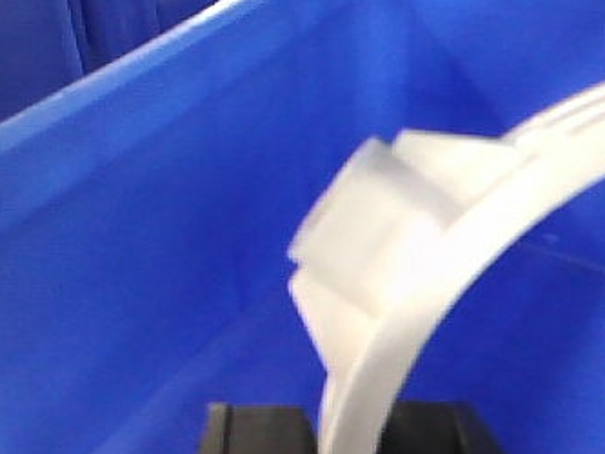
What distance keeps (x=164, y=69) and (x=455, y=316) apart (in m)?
0.196

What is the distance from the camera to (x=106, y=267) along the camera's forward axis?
365 millimetres

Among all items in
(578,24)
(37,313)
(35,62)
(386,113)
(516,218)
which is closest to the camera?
(516,218)

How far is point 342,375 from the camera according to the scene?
102 mm

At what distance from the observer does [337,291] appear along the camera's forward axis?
0.362 ft

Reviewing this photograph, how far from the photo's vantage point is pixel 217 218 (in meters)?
0.419

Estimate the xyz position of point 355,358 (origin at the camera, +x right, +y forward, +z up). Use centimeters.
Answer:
(0.6, 10.1, -1.5)

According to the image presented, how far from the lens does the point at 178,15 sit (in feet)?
2.216

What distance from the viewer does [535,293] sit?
1.503 ft

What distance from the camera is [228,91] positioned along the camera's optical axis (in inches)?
15.67

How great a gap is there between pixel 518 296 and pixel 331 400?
371 mm

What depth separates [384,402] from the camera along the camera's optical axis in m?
0.100

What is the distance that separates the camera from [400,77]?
1.578ft

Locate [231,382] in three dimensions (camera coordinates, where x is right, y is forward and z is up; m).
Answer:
(-0.034, 0.425, -0.074)

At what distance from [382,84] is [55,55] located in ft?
0.773

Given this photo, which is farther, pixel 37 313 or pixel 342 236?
pixel 37 313

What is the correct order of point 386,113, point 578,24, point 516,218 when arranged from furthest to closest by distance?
1. point 386,113
2. point 578,24
3. point 516,218

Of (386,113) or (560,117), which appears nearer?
(560,117)

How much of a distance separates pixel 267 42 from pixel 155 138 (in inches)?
3.16

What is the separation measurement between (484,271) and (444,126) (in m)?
0.082

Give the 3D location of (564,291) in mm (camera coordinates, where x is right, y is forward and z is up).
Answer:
(136, 457, -34)

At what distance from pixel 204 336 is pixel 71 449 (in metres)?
0.085

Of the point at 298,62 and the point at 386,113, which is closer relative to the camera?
the point at 298,62
